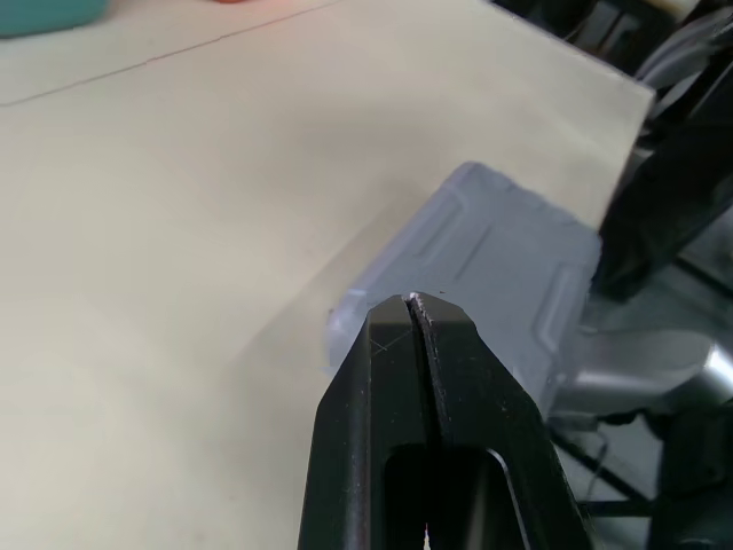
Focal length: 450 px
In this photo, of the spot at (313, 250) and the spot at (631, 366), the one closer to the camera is the spot at (313, 250).
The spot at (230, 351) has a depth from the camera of 0.228 m.
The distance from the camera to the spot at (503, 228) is 0.292 m.
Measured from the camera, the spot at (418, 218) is 0.273 m away.
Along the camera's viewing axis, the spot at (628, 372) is 0.461 m out.
